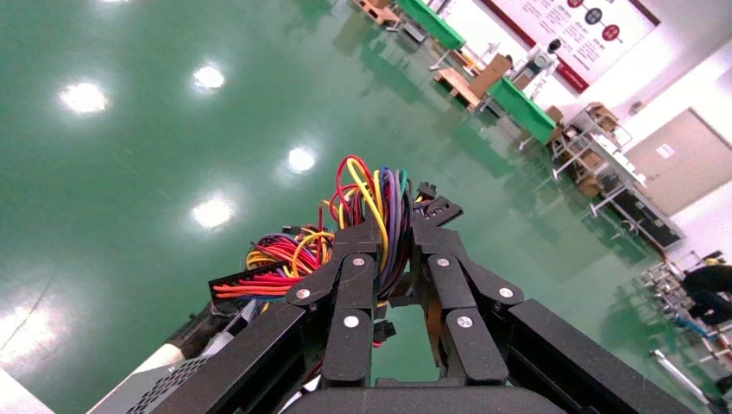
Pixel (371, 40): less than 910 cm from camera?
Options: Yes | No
Yes

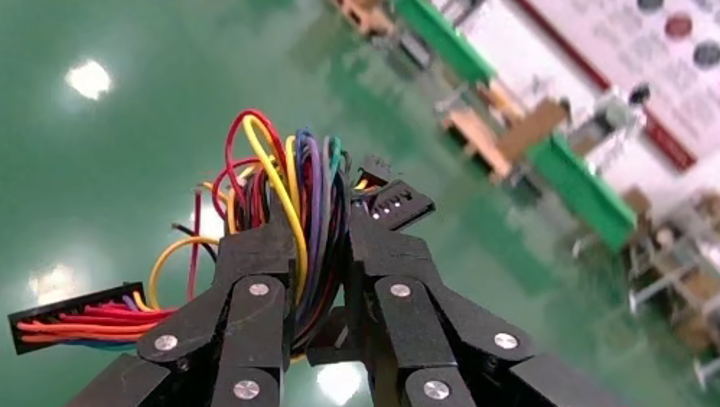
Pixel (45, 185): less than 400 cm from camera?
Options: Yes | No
Yes

